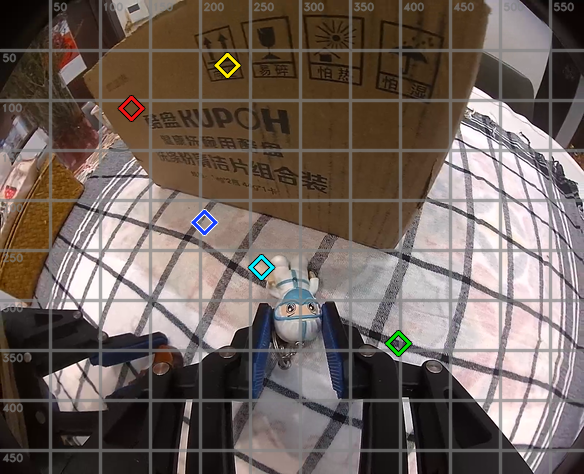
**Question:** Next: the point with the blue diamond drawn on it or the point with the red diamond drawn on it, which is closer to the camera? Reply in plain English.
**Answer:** Of the point with the blue diamond drawn on it and the point with the red diamond drawn on it, the lower depth value goes to the point with the red diamond drawn on it.

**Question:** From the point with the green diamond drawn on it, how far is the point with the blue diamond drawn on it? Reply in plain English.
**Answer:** As the crow flies, the point with the green diamond drawn on it to the point with the blue diamond drawn on it is 16.9 centimetres.

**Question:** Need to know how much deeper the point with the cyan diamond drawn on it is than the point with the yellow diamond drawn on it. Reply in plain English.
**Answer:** The point with the cyan diamond drawn on it is farther from the camera than the point with the yellow diamond drawn on it by 9.0 centimetres.

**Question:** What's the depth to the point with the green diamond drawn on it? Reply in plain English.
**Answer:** The point with the green diamond drawn on it is at a depth of 11.9 centimetres.

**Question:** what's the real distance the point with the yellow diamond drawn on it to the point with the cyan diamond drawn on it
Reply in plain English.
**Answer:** distance from the point with the yellow diamond drawn on it to the point with the cyan diamond drawn on it is roughly 12.1 centimetres

